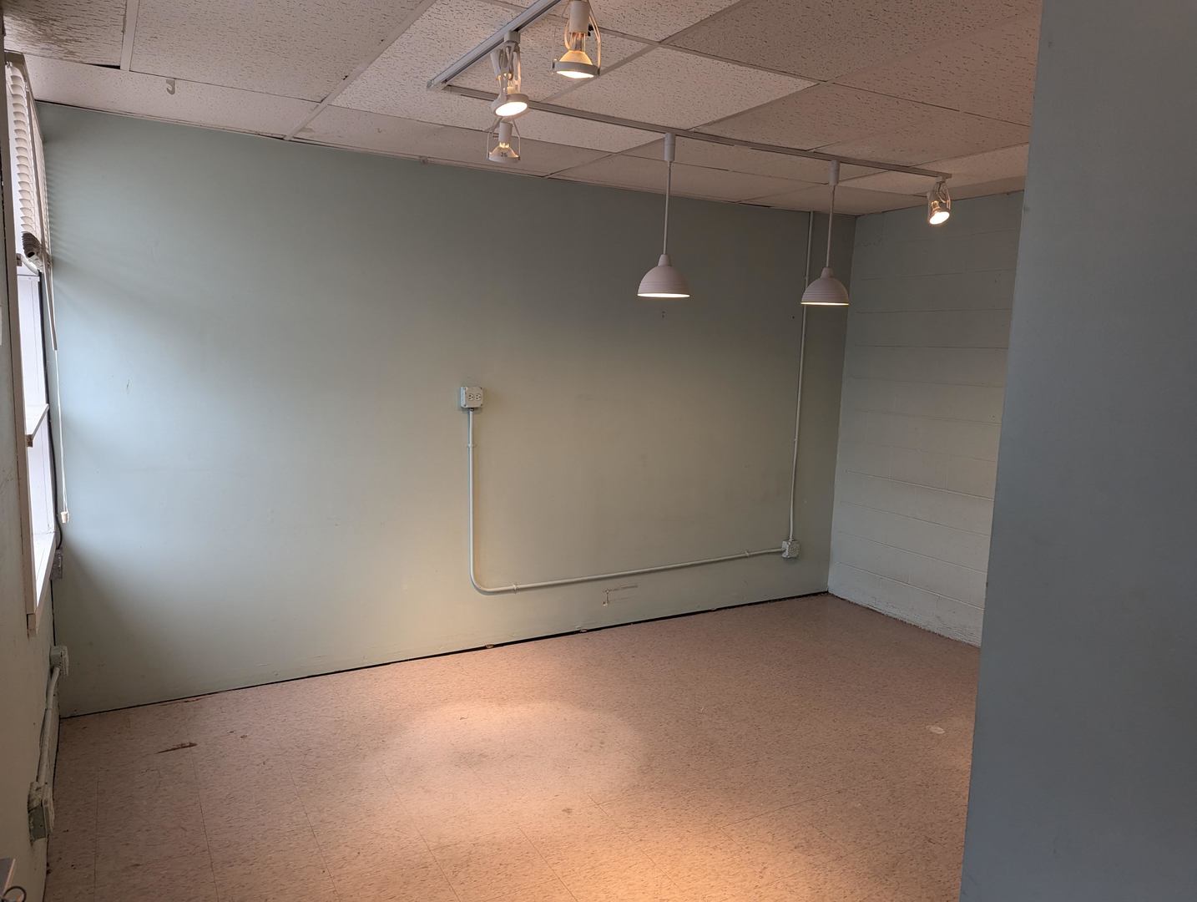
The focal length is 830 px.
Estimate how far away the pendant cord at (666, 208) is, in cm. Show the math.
Edges: (669, 161), (664, 255)
True size ≈ 36.6 cm
Apparent size = sqrt((669 - 664)^2 + (255 - 161)^2) = 94 px
Distance from the camera = focal length * true size / apparent size = 830 * 36.6 / 94 = 323.2 cm
